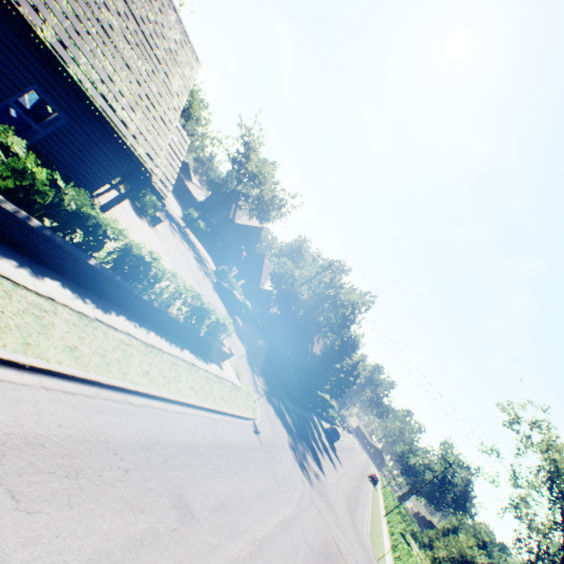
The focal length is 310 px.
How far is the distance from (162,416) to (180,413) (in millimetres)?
1102

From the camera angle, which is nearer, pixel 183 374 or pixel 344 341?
pixel 183 374

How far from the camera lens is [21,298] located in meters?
6.51

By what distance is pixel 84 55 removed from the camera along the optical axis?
8309mm

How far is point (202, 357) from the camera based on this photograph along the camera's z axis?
14.8 m

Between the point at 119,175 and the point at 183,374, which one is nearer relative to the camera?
the point at 119,175

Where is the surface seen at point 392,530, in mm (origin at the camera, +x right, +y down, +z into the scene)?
(12936, 29055, 35345)

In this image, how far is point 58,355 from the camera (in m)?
6.43

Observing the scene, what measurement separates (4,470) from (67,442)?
46.5 inches

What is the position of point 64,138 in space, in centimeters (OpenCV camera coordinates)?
(-634, -417, 902)

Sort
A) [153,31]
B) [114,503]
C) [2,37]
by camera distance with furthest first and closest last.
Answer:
[153,31], [2,37], [114,503]

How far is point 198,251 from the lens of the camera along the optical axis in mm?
40123

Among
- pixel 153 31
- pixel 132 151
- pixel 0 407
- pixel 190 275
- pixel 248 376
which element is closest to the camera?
pixel 0 407

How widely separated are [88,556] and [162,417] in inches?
163

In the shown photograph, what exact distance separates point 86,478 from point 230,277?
3535cm

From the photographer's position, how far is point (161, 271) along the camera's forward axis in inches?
439

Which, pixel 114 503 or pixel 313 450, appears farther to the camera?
pixel 313 450

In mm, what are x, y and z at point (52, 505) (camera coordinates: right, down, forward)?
(-3421, 3320, 4559)

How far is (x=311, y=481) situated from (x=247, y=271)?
3670 cm

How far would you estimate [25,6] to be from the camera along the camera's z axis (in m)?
6.93

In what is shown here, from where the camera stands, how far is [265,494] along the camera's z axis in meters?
11.6

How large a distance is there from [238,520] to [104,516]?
4.93 m

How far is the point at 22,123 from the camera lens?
13.0 meters
